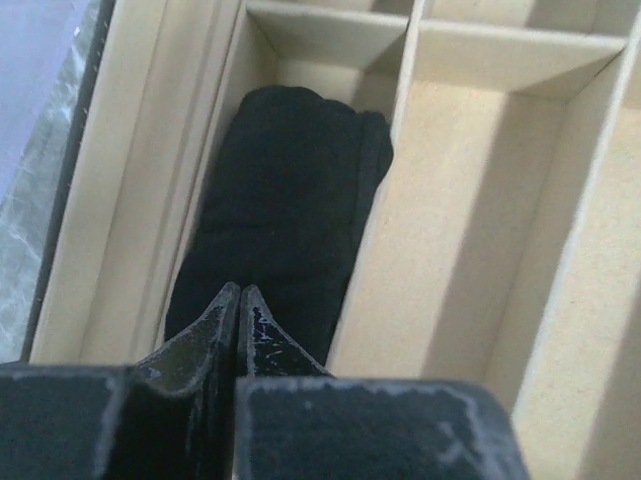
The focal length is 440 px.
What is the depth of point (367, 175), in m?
0.135
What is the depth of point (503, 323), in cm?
15.8
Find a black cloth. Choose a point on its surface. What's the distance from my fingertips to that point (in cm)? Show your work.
Where the fingertips would meet: pixel (242, 291), depth ≈ 14.9 cm
Black cloth: pixel (304, 160), depth ≈ 13.8 cm
Ahead = object depth − fingertip depth = 13.8 − 14.9 = -1.1 cm
Right of the fingertips ≈ 2.0 cm
Down from the fingertips ≈ -4.2 cm
Distance = √(ahead² + right² + down²) = √((-1.1)² + 2.0² + (-4.2)²) = 4.8 cm
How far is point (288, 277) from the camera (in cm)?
13.7
